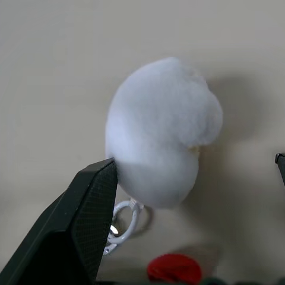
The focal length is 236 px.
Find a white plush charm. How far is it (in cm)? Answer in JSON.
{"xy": [160, 133], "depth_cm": 8.5}
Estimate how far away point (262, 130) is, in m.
0.111
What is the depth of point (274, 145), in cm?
10.9
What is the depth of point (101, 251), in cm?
7.6
